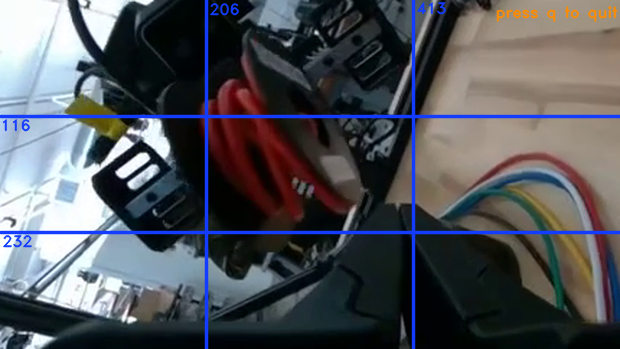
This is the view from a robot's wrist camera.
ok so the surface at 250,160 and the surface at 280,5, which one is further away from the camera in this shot The surface at 280,5.
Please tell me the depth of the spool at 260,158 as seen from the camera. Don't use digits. Fourteen centimetres.
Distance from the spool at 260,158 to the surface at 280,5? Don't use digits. Four hundred seventy centimetres.
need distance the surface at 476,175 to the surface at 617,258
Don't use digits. Twenty-one centimetres.
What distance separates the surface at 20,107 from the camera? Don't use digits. Three hundred ninety centimetres.
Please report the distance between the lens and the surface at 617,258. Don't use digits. Twenty-five centimetres.
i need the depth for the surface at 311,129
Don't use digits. Fifteen centimetres.
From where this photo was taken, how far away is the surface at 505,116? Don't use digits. Forty-three centimetres.
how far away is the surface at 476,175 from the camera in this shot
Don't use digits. Forty-five centimetres.
